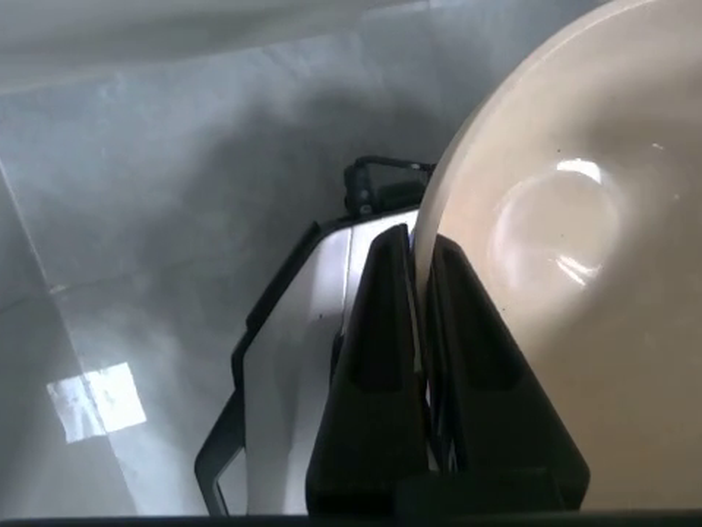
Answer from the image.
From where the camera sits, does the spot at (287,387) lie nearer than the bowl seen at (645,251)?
No.
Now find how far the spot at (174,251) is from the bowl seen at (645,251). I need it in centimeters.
Straight line: 58.6 centimeters.
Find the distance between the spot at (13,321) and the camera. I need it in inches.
Looks like 21.3 inches.
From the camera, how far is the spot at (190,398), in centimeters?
Somewhere near 72.0 centimeters.
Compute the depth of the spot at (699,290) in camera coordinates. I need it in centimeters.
14.8 centimeters or so.
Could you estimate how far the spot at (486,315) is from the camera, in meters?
Around 0.087 meters.
